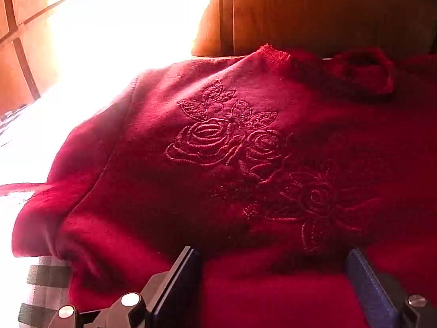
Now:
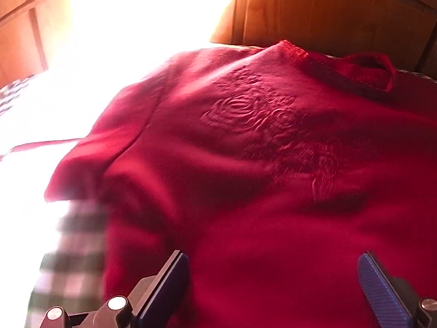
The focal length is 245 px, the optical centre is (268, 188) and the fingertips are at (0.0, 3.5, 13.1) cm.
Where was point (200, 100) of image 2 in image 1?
[164, 129]
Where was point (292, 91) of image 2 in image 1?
[275, 105]
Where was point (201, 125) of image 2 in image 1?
[164, 162]
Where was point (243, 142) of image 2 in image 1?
[214, 179]
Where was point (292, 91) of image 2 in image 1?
[274, 105]
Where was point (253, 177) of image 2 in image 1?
[227, 225]
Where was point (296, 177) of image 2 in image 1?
[281, 220]
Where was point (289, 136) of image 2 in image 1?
[271, 165]
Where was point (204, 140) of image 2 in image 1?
[169, 181]
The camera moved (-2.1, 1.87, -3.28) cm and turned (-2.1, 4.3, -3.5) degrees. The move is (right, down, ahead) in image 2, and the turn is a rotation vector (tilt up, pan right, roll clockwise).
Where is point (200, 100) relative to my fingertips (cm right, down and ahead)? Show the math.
Same point in image 1: (164, 129)
Lens distortion: large, but it mostly cancels out here
With the camera's turn undone = (164, 129) rotated by (2.1, -4.3, 3.5) degrees = (145, 110)
Disparity in x = 145 - 200 = -55 px
Pixels from centre = 145 - 268 = -123 px
Depth = (focal length * move right - pixels from centre * move ahead) / disparity = (245 * (-2.1) - (-123) * (-3.28)) / (-55) = (-514.5 - 403.44) / (-55) = -917.94 / (-55) = 16.7 cm
Right of the camera ≈ -4.9 cm
Down from the camera ≈ -6.5 cm
From the fingertips = (right, down, depth) - fingertips = (-4.9, -6.5, 16.7) - (0.0, 3.5, 13.1) = (-4.9, -10.0, 3.6) cm
If I closed now, would that point be between the fingertips? no
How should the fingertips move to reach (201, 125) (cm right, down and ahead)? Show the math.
Same point in image 1: (164, 162)
Lens distortion: small
With the camera's turn undone = (164, 162) rotated by (2.1, -4.3, 3.5) degrees = (143, 145)
Disparity in x = 143 - 201 = -58 px
Pixels from centre = 143 - 268 = -125 px
Depth = (focal length * move right - pixels from centre * move ahead) / disparity = (245 * (-2.1) - (-125) * (-3.28)) / (-58) = (-514.5 - 410) / (-58) = -924.5 / (-58) = 15.9 cm
Right of the camera ≈ -4.5 cm
Down from the camera ≈ -4.3 cm
From the fingertips = (right, down, depth) - fingertips = (-4.5, -4.3, 15.9) - (0.0, 3.5, 13.1) = (-4.5, -7.8, 2.8) cm
If I closed now, would that point be between the fingertips? no
